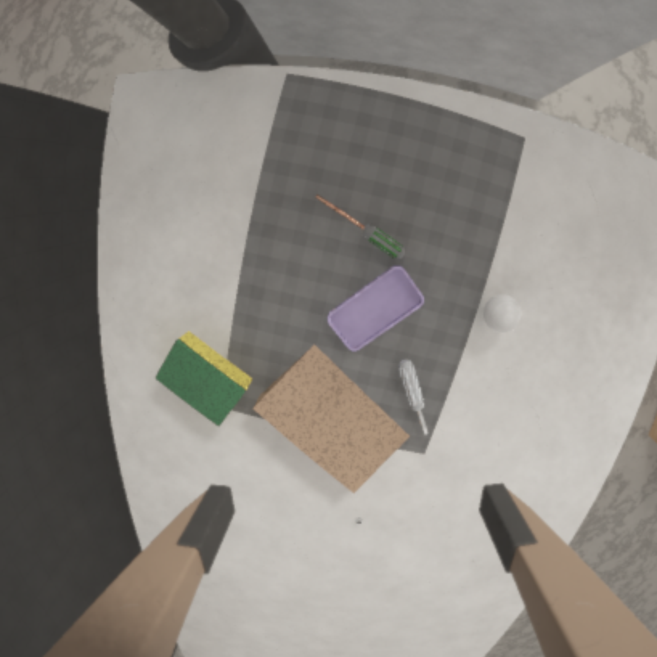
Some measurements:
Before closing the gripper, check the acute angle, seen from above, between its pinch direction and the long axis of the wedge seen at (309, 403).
47 deg
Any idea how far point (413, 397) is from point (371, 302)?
11.2 centimetres
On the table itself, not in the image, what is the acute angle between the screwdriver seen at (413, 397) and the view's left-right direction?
70 deg
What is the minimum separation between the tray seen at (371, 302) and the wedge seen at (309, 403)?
2.6 centimetres
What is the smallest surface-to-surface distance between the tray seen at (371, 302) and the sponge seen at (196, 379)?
11.2 centimetres
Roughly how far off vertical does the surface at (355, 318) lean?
90 deg
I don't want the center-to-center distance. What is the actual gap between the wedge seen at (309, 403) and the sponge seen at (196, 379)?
1.7 centimetres
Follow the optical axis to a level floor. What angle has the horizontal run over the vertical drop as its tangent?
18 deg
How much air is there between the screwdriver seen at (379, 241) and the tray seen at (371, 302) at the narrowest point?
0.7 centimetres
